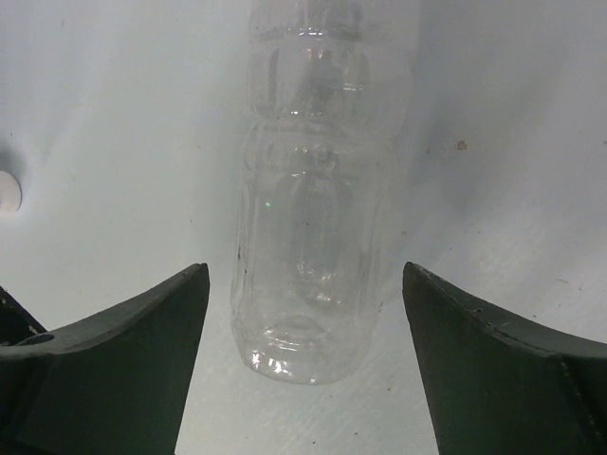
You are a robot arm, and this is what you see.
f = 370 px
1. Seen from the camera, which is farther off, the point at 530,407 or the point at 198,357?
The point at 198,357
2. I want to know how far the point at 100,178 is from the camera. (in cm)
22.1 cm
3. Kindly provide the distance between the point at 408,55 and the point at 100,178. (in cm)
18.5 cm
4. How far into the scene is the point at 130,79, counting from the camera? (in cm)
20.6 cm
